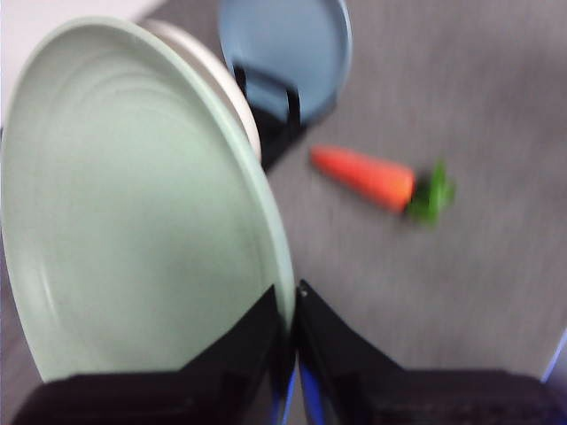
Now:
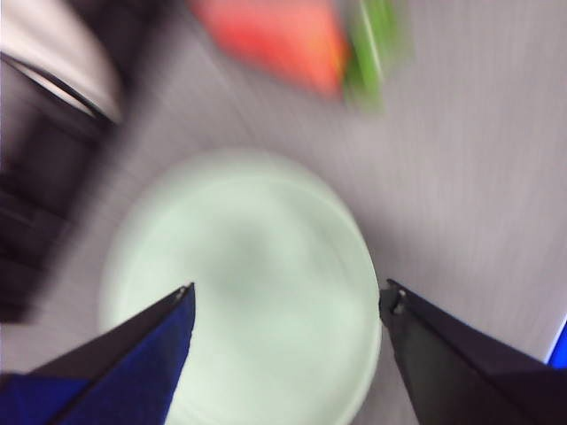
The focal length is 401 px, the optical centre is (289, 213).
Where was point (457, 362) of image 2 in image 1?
on the gripper
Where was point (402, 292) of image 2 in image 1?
on the gripper
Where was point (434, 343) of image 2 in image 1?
on the gripper
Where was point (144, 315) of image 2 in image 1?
on the gripper
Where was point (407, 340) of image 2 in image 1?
on the gripper
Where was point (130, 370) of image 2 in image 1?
on the gripper
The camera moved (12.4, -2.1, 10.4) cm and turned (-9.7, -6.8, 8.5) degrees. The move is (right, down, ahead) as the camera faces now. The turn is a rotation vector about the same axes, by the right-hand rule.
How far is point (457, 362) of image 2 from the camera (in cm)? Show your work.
Same point in image 1: it moves with the camera, so can't triangulate
Estimated depth ~ 8.6 cm
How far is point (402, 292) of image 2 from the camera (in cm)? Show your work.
Same point in image 1: it moves with the camera, so can't triangulate
Estimated depth ~ 11.8 cm
